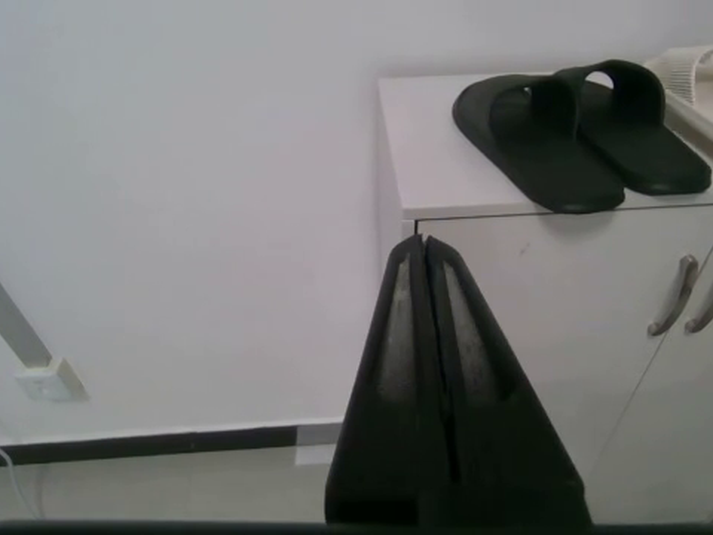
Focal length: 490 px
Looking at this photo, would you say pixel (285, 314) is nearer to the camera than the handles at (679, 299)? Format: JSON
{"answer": false}
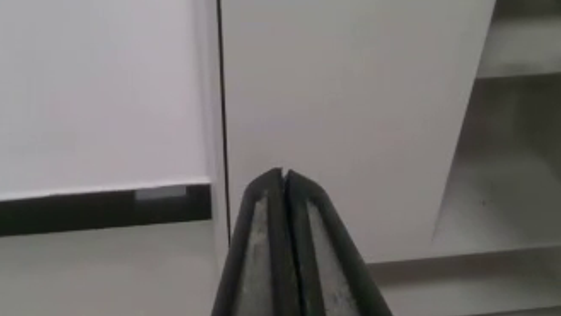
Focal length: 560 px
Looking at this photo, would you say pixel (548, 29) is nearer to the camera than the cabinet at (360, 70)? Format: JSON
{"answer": false}
